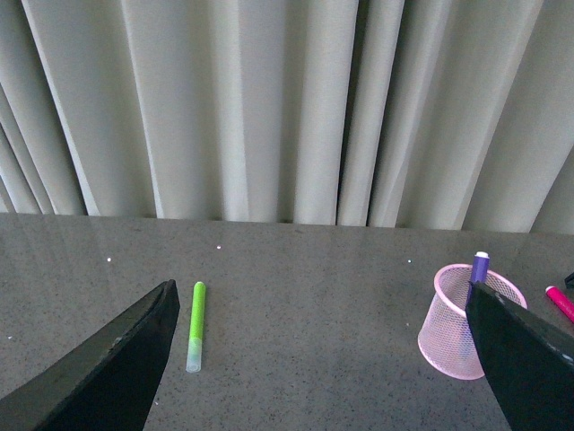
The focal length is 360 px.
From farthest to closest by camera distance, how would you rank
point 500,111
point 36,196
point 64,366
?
point 36,196, point 500,111, point 64,366

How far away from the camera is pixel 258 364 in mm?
401

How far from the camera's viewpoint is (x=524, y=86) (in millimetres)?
565

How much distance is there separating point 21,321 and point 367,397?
0.42m

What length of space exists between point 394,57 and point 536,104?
25.0 cm

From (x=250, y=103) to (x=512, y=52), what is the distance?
376 mm

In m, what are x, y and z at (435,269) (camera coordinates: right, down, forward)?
(0.236, 0.078, 0.567)

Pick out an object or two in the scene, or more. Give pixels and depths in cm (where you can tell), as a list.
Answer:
- green pen (195, 318): 44.1 cm
- cup (452, 337)

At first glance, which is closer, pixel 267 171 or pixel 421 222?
pixel 267 171

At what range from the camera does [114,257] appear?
555 millimetres

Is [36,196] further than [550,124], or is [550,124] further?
[36,196]

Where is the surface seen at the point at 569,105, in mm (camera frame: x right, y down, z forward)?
(432, -176, 541)

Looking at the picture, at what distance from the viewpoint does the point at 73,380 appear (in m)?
0.06

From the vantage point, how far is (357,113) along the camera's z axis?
55.8 centimetres

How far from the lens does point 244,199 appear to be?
637 millimetres

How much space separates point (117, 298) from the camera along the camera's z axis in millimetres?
479

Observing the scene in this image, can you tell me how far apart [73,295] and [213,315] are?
0.640ft

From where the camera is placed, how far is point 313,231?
0.65 m
